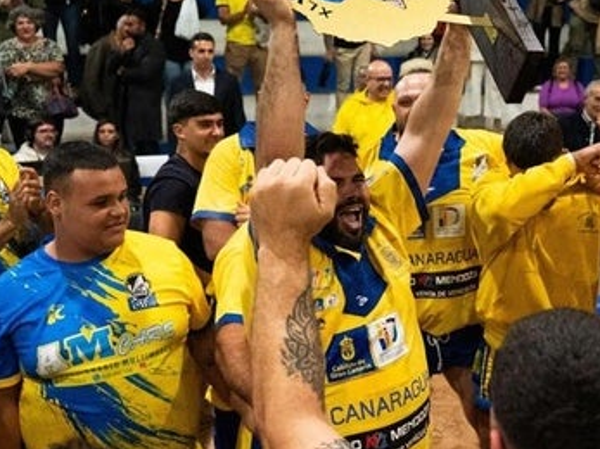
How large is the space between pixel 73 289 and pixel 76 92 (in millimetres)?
7351

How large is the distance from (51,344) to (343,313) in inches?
34.3

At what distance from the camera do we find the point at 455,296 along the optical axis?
4460 mm

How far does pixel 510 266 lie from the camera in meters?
4.21

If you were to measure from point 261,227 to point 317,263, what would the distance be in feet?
3.61

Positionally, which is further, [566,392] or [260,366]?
[260,366]

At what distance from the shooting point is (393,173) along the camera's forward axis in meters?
3.28

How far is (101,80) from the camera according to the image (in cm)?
936

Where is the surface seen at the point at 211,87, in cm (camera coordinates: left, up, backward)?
(74, 117, -802)

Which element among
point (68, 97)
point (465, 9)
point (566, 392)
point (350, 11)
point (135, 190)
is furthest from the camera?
point (68, 97)

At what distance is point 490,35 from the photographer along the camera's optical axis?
7.87 ft

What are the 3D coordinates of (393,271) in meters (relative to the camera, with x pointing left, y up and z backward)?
(-0.30, -0.15, -2.94)

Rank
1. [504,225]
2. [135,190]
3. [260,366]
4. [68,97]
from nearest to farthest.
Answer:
[260,366]
[504,225]
[135,190]
[68,97]

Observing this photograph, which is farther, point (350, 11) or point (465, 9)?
point (465, 9)

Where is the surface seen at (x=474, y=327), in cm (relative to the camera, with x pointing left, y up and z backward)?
(-88, -52, -463)

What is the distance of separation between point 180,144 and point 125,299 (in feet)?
5.96

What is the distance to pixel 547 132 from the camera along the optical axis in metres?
4.16

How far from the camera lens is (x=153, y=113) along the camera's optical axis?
9.34 metres

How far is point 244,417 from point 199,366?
1.10 ft

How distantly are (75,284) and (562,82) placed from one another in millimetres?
8028

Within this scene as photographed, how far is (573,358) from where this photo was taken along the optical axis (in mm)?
1297

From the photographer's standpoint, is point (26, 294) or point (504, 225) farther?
point (504, 225)

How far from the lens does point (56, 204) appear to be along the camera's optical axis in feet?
10.1
